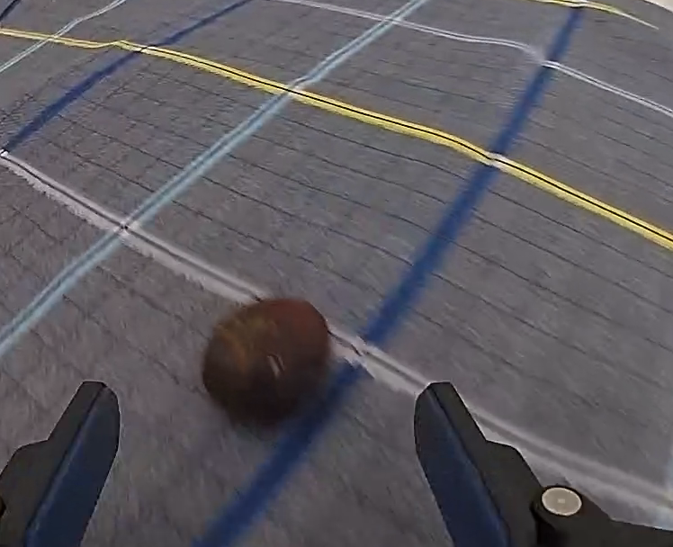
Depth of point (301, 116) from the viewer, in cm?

24.6 centimetres

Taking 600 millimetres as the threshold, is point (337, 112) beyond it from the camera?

no

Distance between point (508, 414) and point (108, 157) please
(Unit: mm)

194 millimetres

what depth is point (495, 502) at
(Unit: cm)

8.0 centimetres

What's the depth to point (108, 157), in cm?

23.0 centimetres

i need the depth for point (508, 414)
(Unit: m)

0.149 metres

